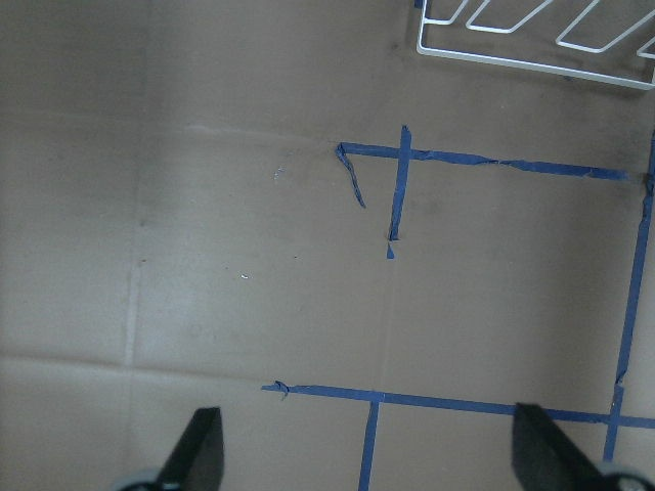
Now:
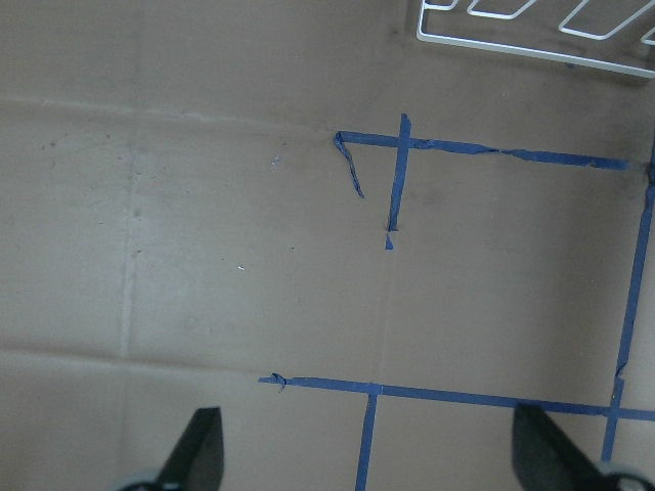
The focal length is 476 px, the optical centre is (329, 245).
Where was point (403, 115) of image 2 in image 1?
[404, 126]
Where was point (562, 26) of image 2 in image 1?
[559, 39]
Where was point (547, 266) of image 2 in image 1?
[546, 275]
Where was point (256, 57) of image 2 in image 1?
[260, 71]
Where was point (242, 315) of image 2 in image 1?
[245, 323]
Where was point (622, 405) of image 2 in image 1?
[623, 413]
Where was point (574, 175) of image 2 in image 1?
[572, 185]
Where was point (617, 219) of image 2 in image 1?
[615, 228]
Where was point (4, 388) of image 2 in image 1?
[10, 395]
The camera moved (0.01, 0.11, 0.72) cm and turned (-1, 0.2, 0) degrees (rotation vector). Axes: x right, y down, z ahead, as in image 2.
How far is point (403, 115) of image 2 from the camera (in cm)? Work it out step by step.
Same point in image 1: (404, 126)
Lens distortion: small
With the camera's turn undone = (404, 126) rotated by (1, -0.2, 0) degrees = (403, 117)
Parallax in y = 117 − 115 = 2 px, too small to triangulate
Depth by eye ≈ 44.5 cm
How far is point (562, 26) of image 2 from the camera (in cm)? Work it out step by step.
Same point in image 1: (559, 39)
Lens distortion: small
With the camera's turn undone = (559, 39) rotated by (1, -0.2, 0) degrees = (559, 29)
Parallax in x = 559 − 562 = -3 px, too small to triangulate
Depth by eye ≈ 43.2 cm
